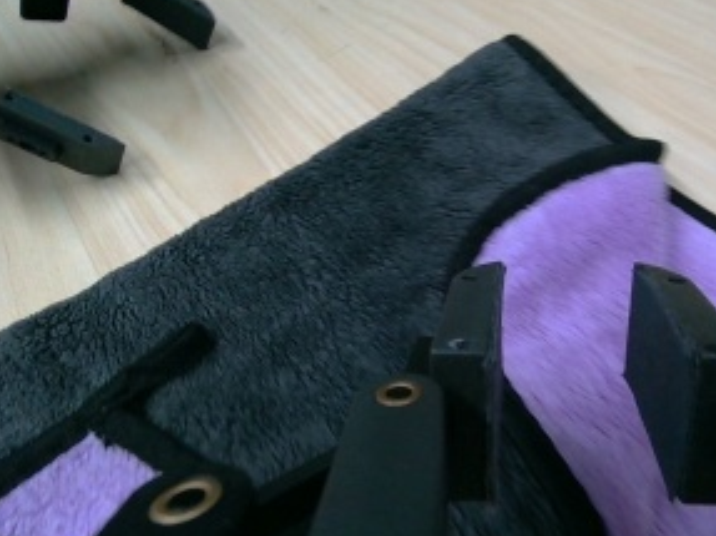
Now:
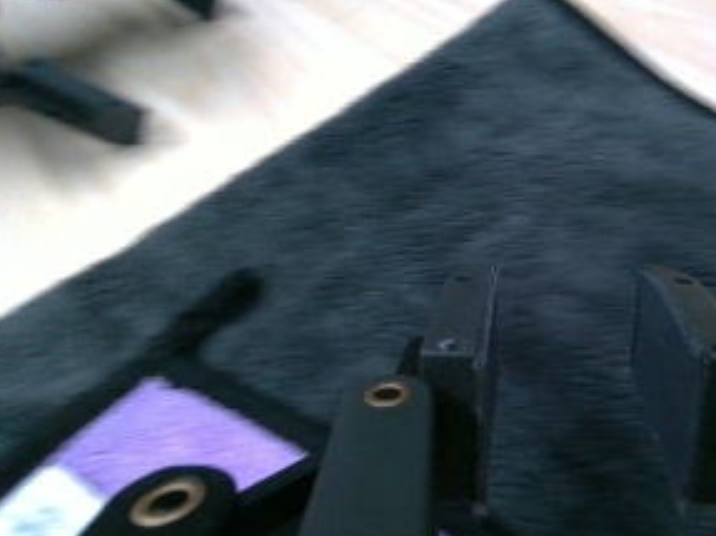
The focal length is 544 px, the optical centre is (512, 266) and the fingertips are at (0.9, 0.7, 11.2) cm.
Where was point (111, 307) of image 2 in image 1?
[64, 353]
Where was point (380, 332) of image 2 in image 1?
[329, 395]
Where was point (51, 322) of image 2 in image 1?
[4, 366]
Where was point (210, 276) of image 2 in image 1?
[165, 325]
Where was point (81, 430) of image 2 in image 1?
[16, 483]
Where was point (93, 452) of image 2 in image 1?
[22, 512]
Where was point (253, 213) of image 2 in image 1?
[215, 260]
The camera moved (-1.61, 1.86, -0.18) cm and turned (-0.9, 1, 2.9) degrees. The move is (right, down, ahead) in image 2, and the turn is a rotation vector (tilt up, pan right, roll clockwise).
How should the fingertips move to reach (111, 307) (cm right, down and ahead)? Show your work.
In image 1: (64, 353)
Lens distortion: small
Without the rotation = (64, 353) rotated by (0.9, -1, -2.9) degrees = (54, 369)
Disparity in y = 369 - 307 = 62 px
Pixels from centre = 369 - 266 = 103 px
Depth = (focal length * move down - pixels from centre * move ahead) / disparity = (544 * 1.86 - 103 * (-0.18)) / 62 = (1011.84 - (-18.54)) / 62 = 1030.38 / 62 = 16.6 cm
Right of the camera ≈ -12.4 cm
Down from the camera ≈ 1.3 cm
Offset = (right, down, depth) - fingertips = (-12.4, 1.3, 16.6) - (0.9, 0.7, 11.2) = (-13.3, 0.6, 5.4) cm
Would closing now pinch that exact spot? no
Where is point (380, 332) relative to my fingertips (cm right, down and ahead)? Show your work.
In image 1: (329, 395)
Lens distortion: small
Without the rotation = (329, 395) rotated by (0.9, -1, -2.9) degrees = (326, 396)
Disparity in y = 396 - 332 = 64 px
Pixels from centre = 396 - 266 = 130 px
Depth = (focal length * move down - pixels from centre * move ahead) / disparity = (544 * 1.86 - 130 * (-0.18)) / 64 = (1011.84 - (-23.4)) / 64 = 1035.24 / 64 = 16.2 cm
Right of the camera = (x - centre x) * depth / focal length = (380 - 512) * 16.2 / 544 = -3.9 cm
Down from the camera = (y - centre y) * depth / focal length = (332 - 266) * 16.2 / 544 = 2.0 cm
Offset = (right, down, depth) - fingertips = (-3.9, 2.0, 16.2) - (0.9, 0.7, 11.2) = (-4.8, 1.3, 5.0) cm
Would closing now pinch that exact spot? no
